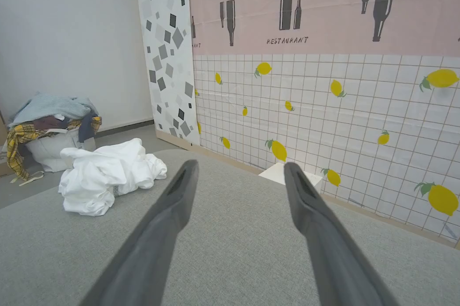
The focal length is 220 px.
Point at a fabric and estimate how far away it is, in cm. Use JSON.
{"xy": [46, 104], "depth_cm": 119.6}
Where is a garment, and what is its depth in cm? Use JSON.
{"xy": [115, 169], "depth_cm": 37.9}
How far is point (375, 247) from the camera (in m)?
0.290
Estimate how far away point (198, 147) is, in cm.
143.5
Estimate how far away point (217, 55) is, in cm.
109.2
